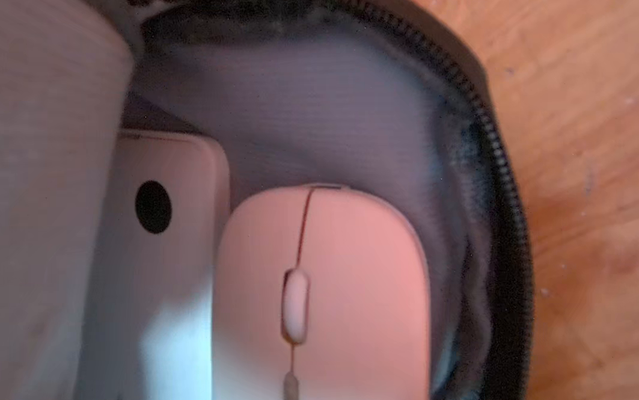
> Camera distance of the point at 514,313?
9.9 cm.
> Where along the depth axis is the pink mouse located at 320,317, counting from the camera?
10.6 cm.
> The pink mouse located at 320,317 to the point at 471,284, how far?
4.0 cm.
